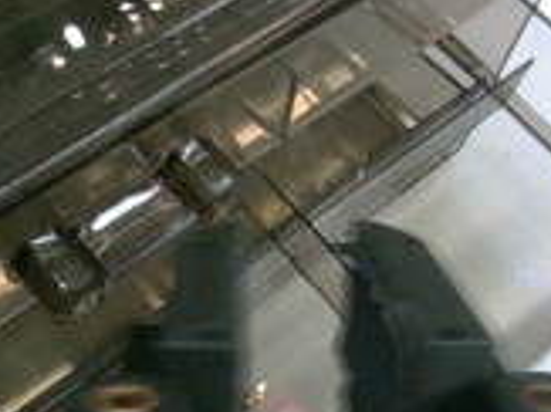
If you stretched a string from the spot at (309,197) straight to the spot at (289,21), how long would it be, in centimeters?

10.1

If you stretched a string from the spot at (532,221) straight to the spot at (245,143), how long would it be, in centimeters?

12.5

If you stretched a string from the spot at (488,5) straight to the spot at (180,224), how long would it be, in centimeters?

9.3

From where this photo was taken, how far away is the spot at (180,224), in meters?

0.108

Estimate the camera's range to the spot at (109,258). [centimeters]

10.4

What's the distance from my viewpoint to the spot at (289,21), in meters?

0.108

